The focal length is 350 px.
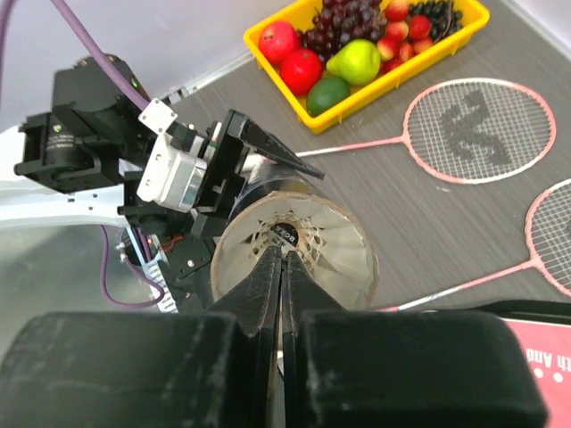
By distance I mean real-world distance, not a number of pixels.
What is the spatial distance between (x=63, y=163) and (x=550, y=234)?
646 mm

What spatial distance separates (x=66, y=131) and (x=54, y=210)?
0.548ft

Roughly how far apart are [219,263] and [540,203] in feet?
1.916

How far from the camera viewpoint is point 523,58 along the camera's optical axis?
622 mm

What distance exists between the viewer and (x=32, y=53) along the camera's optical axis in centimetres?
57.0

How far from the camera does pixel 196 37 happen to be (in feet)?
2.271

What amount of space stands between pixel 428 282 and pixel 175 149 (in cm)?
43.7

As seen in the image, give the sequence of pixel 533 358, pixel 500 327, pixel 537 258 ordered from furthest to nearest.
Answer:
1. pixel 537 258
2. pixel 533 358
3. pixel 500 327

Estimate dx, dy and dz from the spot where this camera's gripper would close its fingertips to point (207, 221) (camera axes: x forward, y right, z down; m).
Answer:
(0.156, -0.067, -0.011)

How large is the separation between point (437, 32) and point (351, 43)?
0.169 metres

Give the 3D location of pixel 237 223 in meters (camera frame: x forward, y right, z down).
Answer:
(0.134, -0.019, 0.004)

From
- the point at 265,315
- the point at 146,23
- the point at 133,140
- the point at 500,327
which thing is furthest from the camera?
the point at 146,23

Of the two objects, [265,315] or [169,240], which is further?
[169,240]

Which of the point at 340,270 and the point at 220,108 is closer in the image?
the point at 340,270

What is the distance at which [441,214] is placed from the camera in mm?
560

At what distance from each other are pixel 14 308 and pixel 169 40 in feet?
1.860

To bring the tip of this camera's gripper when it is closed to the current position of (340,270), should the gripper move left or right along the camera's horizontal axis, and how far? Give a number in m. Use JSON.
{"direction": "right", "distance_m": 0.025}

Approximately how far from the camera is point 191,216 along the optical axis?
23.53 inches

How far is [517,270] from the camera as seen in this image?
0.517 metres

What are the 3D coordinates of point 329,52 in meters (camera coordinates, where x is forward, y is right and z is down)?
(0.626, 0.077, -0.291)

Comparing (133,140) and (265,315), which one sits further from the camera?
(133,140)

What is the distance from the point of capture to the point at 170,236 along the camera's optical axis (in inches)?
23.04

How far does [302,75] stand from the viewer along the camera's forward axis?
603 mm

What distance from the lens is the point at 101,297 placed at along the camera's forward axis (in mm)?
597

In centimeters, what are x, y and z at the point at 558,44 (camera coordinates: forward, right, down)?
(62.1, 48.6, -30.4)

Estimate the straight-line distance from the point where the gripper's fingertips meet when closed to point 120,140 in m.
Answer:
0.233

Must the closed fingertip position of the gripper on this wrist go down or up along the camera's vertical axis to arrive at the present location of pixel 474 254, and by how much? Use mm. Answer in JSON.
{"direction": "down", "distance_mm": 45}
